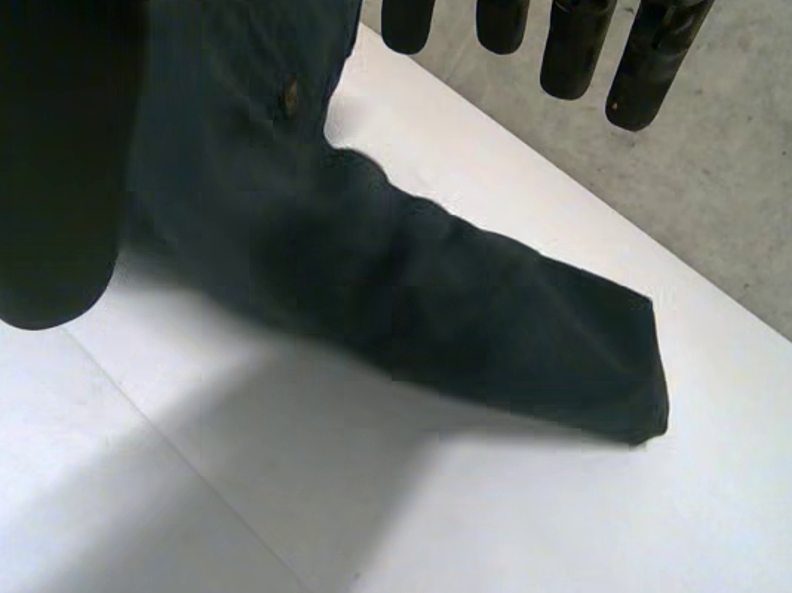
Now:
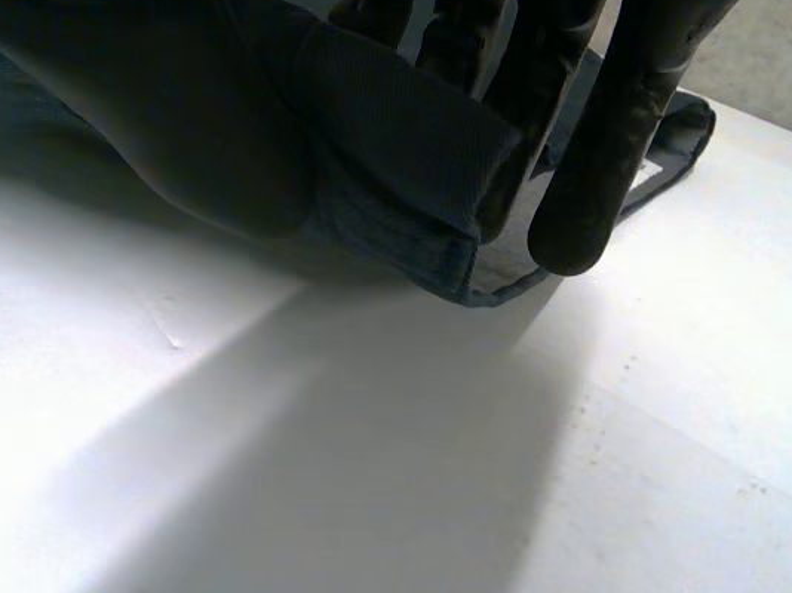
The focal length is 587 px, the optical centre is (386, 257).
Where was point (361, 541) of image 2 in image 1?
out of view
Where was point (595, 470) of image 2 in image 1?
out of view
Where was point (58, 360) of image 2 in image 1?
out of view
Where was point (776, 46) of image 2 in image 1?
[686, 182]
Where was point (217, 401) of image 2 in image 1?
out of view
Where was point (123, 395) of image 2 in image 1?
out of view
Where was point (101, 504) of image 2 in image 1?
out of view
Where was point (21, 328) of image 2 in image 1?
out of view
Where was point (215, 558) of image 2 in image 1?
out of view
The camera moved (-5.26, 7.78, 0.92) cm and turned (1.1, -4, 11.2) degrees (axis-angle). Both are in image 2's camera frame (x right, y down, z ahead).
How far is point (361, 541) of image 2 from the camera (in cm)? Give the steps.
In image 1: out of view, so can't triangulate
Depth ≈ 12.1 cm
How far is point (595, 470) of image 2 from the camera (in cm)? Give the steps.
In image 1: out of view, so can't triangulate
Depth ≈ 15.0 cm
